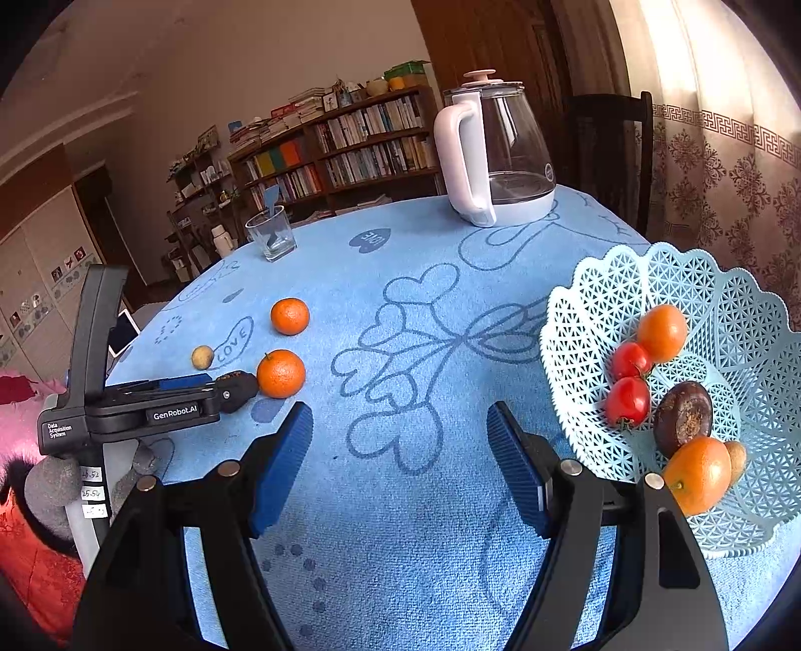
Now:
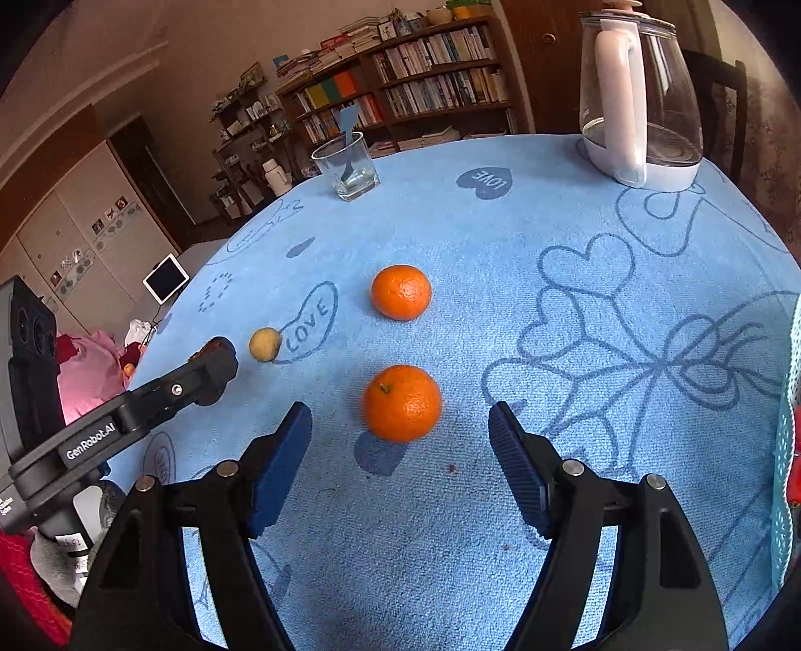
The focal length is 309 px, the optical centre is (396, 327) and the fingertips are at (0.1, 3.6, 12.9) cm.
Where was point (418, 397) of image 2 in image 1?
[288, 364]
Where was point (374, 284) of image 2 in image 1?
[272, 310]
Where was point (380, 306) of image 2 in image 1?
[276, 326]
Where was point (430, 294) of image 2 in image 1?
[308, 315]
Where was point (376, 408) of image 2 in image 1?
[261, 373]
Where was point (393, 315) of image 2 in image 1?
[284, 331]
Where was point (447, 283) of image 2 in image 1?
[322, 310]
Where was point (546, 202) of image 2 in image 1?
[407, 249]
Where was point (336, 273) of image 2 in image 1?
[254, 311]
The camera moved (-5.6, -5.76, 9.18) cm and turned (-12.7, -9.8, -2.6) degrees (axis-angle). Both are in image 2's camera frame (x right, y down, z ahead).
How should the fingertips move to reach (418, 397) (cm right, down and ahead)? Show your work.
Match in image 1: (288, 364)
Lens distortion: small
With the camera's turn undone = (288, 364) rotated by (12.7, 9.8, 2.6) degrees = (345, 291)
Parallax in y = 291 - 397 = -106 px
Pixels from centre = 291 - 327 = -36 px
Depth = (focal length * move down - pixels from centre * move ahead) / parallax = (309 * (-5.76) - (-36) * 9.18) / (-106) = (-1779.84 - (-330.48)) / (-106) = -1449.36 / (-106) = 13.7 cm
Right of the camera = (x - centre x) * depth / focal length = (418 - 396) * 13.7 / 309 = 1.0 cm
Down from the camera = (y - centre y) * depth / focal length = (397 - 327) * 13.7 / 309 = 3.1 cm
From the fingertips = (right, down, depth) - fingertips = (1.0, 3.1, 13.7) - (0.1, 3.6, 12.9) = (0.9, -0.5, 0.8) cm
Between the fingers? maybe
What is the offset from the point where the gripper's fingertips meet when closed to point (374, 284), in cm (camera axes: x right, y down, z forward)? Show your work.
Match in image 1: (272, 310)
Lens distortion: small
With the camera's turn undone = (272, 310) rotated by (12.7, 9.8, 2.6) degrees = (329, 237)
Parallax in y = 237 - 284 = -47 px
Pixels from centre = 237 - 327 = -90 px
Depth = (focal length * move down - pixels from centre * move ahead) / parallax = (309 * (-5.76) - (-90) * 9.18) / (-47) = (-1779.84 - (-826.2)) / (-47) = -953.64 / (-47) = 20.3 cm
Right of the camera = (x - centre x) * depth / focal length = (374 - 396) * 20.3 / 309 = -1.4 cm
Down from the camera = (y - centre y) * depth / focal length = (284 - 327) * 20.3 / 309 = -2.8 cm
From the fingertips = (right, down, depth) - fingertips = (-1.4, -2.8, 20.3) - (0.1, 3.6, 12.9) = (-1.5, -6.4, 7.4) cm
Between the fingers? no
